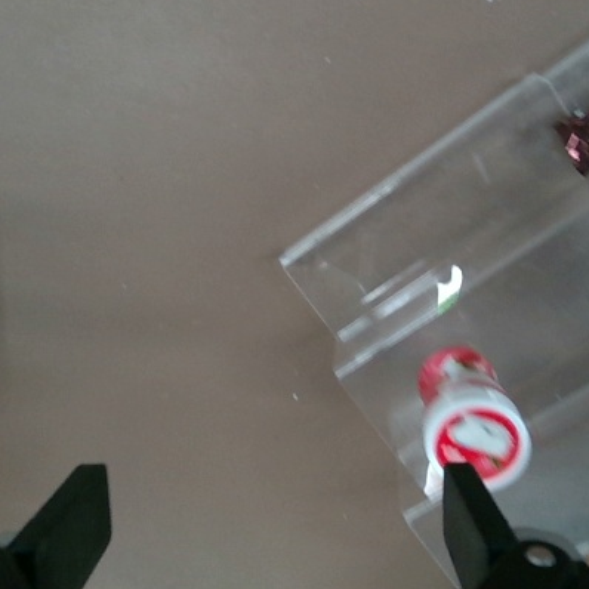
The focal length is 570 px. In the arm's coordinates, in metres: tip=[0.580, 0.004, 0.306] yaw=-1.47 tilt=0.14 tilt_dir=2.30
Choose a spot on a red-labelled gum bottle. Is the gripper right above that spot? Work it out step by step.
Red-labelled gum bottle: pixel (474, 421)
Spot straight below the gripper: (348, 256)
Offset right in the picture ≈ 0.077 m
Offset up in the picture ≈ -0.058 m
Picture right, in the arm's axes = (cos(yaw), sin(yaw)) = (cos(-1.47), sin(-1.47)) = (0.101, -0.995)
Picture up, in the arm's axes = (-sin(yaw), cos(yaw)) = (0.995, 0.101)
Move = offset right · picture right + offset up · picture up = 0.077 · (0.101, -0.995) + (-0.058) · (0.995, 0.101) = (-0.050, -0.082) m
Target = tip + move = (0.580, 0.004) + (-0.050, -0.082) = (0.530, -0.078) m
Distance to move = √((-0.050)² + (-0.082)²) = 0.096 m
Lined up (within 0.02 m)? 0.096 ≥ 0.02, so no
